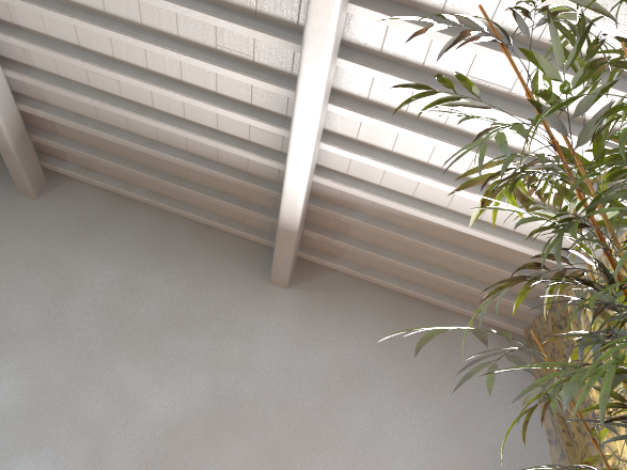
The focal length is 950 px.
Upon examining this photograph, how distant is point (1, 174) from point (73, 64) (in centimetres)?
195

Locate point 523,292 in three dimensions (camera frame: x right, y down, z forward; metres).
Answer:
(0.53, 0.14, 2.40)

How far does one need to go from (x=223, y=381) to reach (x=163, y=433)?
538mm

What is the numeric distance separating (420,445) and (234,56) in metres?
3.19

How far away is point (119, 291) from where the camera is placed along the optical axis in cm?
683

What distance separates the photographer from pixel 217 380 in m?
6.65

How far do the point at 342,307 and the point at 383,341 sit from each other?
1.27ft

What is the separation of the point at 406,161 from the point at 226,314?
222cm

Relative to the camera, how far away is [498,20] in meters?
3.91

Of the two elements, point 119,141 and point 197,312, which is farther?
point 197,312

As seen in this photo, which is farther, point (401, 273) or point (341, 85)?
point (401, 273)

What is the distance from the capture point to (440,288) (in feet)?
21.9

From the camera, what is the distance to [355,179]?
560 cm

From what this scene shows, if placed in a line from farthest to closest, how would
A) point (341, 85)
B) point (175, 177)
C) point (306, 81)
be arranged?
point (175, 177)
point (341, 85)
point (306, 81)

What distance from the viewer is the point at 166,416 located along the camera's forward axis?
653cm

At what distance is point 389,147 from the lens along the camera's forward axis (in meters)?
5.14

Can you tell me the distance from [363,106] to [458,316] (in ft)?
8.66

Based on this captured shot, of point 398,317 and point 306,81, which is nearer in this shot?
point 306,81

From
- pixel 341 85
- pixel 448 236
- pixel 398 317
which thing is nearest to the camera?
pixel 341 85

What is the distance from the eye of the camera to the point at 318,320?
271 inches

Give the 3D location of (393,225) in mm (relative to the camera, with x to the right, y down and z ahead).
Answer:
(501, -58, 5971)

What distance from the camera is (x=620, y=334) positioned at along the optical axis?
2178 mm

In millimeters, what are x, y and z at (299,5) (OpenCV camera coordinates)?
(-63, -1034, 4251)
